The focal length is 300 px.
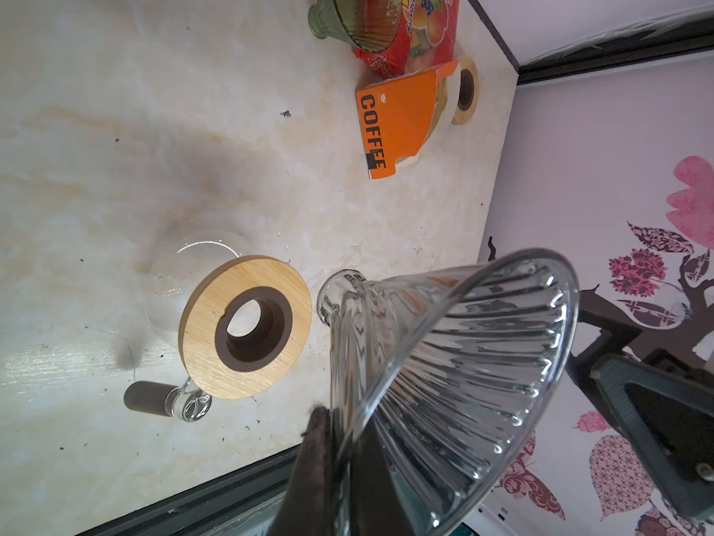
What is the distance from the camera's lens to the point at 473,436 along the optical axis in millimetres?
137

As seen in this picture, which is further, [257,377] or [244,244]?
[244,244]

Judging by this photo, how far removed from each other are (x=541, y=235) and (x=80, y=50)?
32.37 inches

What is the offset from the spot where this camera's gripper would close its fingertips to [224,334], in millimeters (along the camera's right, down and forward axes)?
(-83, -5, 103)

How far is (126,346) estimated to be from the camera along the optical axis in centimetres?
26.2

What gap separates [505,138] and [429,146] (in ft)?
1.251

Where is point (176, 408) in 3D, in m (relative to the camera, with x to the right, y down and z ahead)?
(-0.131, 0.094, 0.210)

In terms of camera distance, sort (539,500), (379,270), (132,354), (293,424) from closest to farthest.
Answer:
(132,354)
(293,424)
(379,270)
(539,500)

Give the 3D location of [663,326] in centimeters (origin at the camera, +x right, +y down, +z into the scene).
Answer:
(55.4, 9.9, 58.8)

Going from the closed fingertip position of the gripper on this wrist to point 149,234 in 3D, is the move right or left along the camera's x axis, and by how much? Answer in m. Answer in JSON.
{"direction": "left", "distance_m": 0.180}

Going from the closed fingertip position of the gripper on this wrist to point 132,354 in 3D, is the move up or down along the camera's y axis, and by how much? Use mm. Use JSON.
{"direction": "down", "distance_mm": 29}

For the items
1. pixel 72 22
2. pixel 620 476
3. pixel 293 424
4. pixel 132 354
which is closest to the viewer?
pixel 72 22

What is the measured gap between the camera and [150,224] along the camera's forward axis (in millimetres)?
254

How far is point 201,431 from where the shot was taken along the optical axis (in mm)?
334

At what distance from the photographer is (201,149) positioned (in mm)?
269

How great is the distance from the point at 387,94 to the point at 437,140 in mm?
208

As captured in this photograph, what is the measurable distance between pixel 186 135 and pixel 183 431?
0.945ft

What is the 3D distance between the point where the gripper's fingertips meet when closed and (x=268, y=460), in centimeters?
39.7

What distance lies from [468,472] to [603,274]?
2.263 ft

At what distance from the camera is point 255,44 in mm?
283

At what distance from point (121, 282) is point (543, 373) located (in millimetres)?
308

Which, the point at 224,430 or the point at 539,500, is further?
the point at 539,500

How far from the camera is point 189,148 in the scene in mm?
263

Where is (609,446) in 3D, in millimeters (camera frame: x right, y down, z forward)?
(489, 325, 633)

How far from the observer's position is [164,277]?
272 millimetres

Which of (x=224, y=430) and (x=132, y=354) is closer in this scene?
(x=132, y=354)

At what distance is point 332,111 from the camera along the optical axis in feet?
1.197
